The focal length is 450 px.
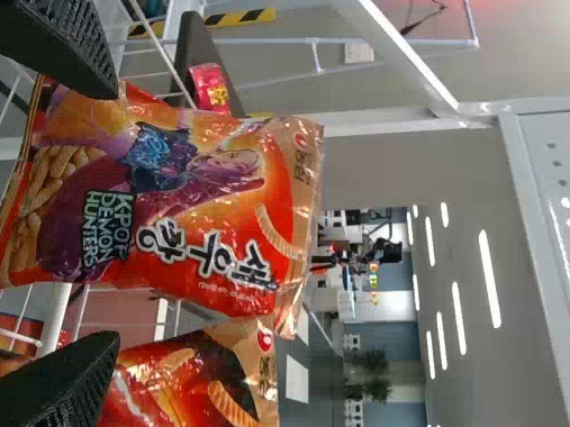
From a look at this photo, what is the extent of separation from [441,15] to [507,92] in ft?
1.33

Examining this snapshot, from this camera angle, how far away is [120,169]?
0.28 m

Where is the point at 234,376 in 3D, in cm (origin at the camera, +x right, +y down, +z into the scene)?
(-3.0, 9.6, 26.0)

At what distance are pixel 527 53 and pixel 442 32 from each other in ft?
1.07

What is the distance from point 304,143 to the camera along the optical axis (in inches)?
13.28

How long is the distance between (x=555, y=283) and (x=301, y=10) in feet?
6.39

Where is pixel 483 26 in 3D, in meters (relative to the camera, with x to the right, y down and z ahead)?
(0.785, -0.742, 1.714)

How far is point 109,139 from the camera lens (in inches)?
11.30

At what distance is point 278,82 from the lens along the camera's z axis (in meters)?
1.80

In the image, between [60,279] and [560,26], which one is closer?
[60,279]

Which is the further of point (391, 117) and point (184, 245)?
point (391, 117)

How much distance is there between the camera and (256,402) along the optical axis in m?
0.26

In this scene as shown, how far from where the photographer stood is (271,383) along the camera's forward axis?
27.8 cm

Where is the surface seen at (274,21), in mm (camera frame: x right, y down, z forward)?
(-45, -863, 1983)

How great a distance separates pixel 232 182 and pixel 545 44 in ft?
5.83

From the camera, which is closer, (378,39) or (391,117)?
(378,39)

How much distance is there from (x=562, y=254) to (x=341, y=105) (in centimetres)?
153.2

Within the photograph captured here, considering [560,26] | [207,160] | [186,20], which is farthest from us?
[560,26]

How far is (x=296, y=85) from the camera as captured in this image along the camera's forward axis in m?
1.79

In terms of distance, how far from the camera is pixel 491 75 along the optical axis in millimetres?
1622

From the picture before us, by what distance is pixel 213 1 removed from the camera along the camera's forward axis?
6.972 feet

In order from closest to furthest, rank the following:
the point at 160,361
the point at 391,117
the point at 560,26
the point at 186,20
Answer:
the point at 160,361, the point at 391,117, the point at 186,20, the point at 560,26

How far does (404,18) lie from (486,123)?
1.62m
